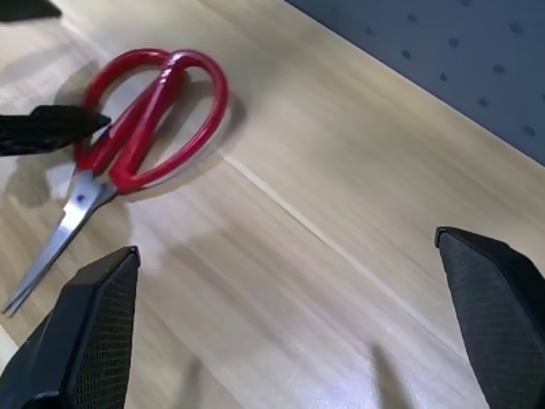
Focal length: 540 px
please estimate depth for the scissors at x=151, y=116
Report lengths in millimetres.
278 millimetres
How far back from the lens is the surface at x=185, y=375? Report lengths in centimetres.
23.2 centimetres
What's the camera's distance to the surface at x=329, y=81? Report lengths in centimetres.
29.1 centimetres
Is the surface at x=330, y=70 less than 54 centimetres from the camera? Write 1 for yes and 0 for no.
1
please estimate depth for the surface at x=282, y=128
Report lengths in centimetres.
28.1 centimetres
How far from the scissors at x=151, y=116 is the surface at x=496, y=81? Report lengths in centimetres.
16.6 centimetres
